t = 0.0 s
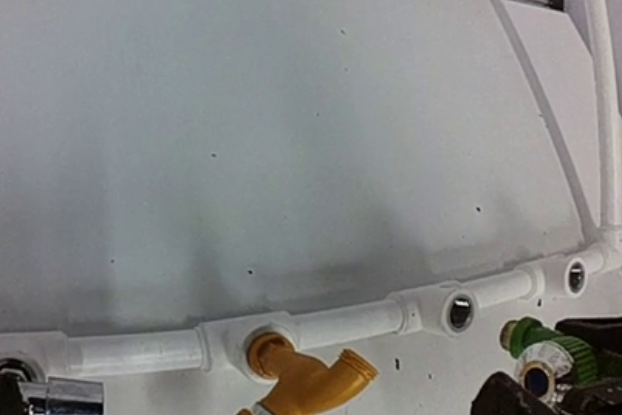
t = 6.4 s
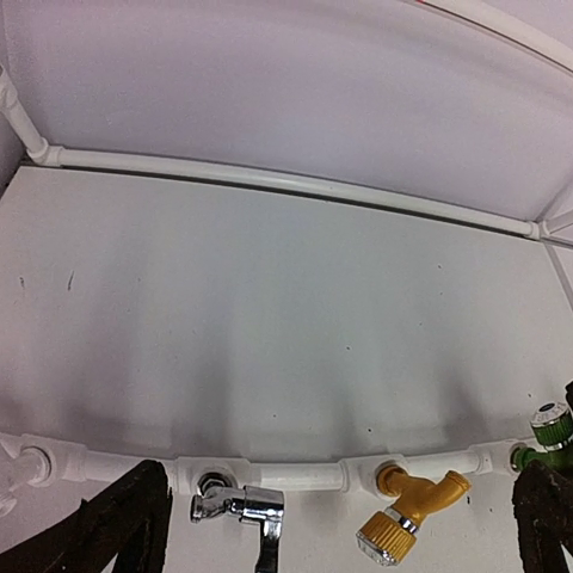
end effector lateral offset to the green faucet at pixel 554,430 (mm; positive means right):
181
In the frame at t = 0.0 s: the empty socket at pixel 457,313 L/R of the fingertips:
right
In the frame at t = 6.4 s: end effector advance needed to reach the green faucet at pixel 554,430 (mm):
158
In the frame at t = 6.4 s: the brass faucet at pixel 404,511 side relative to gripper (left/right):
right
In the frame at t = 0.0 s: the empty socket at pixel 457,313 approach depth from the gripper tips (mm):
199
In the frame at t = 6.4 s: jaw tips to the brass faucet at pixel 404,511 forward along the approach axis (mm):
97
